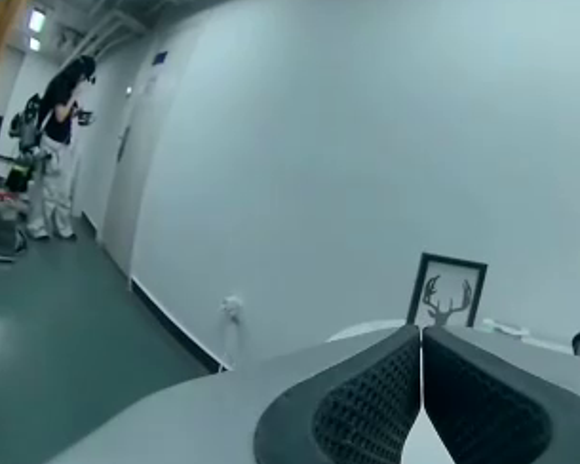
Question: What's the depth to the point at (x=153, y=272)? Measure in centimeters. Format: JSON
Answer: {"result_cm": 201.2}

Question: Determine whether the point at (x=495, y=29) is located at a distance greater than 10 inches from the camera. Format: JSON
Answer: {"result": true}

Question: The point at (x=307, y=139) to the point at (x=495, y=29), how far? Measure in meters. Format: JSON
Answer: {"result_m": 0.850}

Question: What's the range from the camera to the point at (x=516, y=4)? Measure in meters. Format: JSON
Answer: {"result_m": 0.597}

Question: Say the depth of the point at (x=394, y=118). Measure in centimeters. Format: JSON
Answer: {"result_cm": 91.0}

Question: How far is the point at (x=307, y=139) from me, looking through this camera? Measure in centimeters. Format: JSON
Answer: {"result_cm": 117.1}

